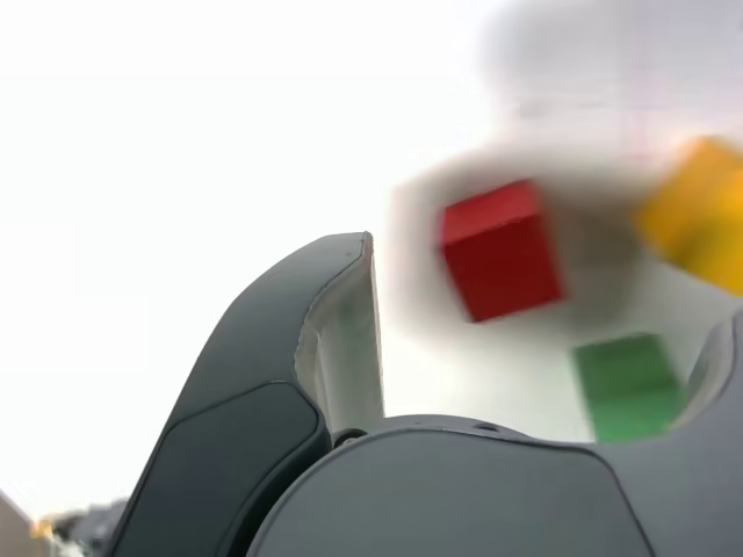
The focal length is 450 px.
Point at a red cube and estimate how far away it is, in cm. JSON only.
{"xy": [493, 243], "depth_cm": 17.3}
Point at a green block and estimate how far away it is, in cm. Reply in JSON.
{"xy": [633, 393], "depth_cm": 19.5}
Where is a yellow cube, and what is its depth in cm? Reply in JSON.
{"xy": [690, 221], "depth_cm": 16.0}
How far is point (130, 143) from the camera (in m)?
0.225
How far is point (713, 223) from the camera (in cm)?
15.3
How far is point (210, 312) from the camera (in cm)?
27.2
